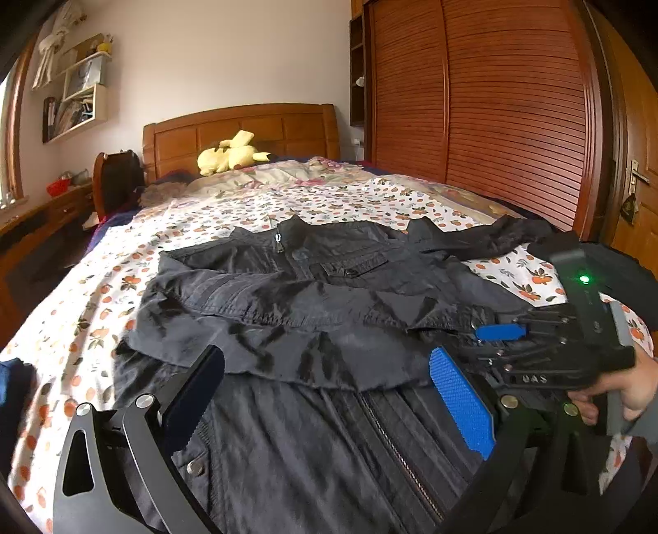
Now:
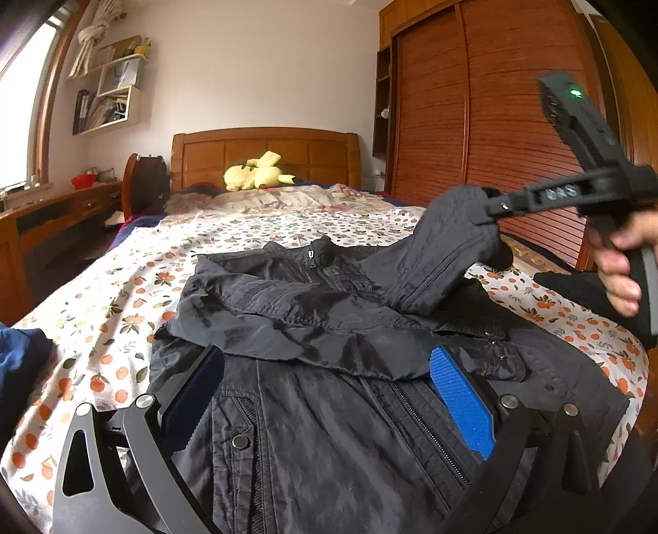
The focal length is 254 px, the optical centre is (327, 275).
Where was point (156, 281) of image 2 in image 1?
[123, 287]
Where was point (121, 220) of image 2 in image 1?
[97, 221]
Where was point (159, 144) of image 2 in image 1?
[131, 138]
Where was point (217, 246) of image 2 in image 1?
[185, 238]
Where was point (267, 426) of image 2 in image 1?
[220, 449]
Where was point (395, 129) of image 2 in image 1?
[372, 97]
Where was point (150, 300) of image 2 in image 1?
[116, 309]
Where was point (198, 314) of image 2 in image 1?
[155, 322]
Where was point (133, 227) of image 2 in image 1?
[107, 227]
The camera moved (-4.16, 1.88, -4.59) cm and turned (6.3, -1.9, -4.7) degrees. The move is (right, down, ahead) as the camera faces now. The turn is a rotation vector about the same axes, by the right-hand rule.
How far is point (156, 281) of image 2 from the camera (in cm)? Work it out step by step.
Match in image 1: (123, 287)
Lens distortion: too large to triangulate
Depth ≈ 43.5 cm
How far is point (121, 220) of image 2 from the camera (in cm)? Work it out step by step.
Match in image 1: (97, 221)
Lens distortion: too large to triangulate
Depth ≈ 111.3 cm
